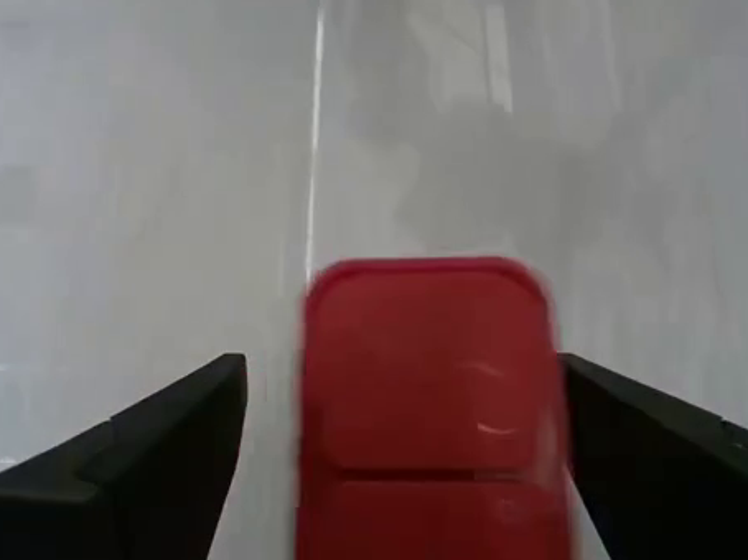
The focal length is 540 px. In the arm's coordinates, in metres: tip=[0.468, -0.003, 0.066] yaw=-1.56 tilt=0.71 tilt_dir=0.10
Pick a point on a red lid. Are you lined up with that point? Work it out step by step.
Red lid: pixel (429, 391)
Where the gripper would land if it went straight down: (399, 374)
Offset right in the picture ≈ 0.005 m
Offset up in the picture ≈ -0.006 m
Picture right, in the arm's axes = (cos(yaw), sin(yaw)) = (cos(-1.56), sin(-1.56)) = (0.011, -1.000)
Picture up, in the arm's axes = (-sin(yaw), cos(yaw)) = (1.000, 0.011)
Move = offset right × picture right + offset up × picture up = 0.005 × (0.011, -1.000) + (-0.006) × (1.000, 0.011) = (-0.006, -0.005) m
Target = tip + move = (0.468, -0.003) + (-0.006, -0.005) = (0.462, -0.008) m
Length of the move = √((-0.006)² + (-0.005)²) = 0.008 m
Lined up (within 0.02 m)? 0.008 < 0.02, so yes
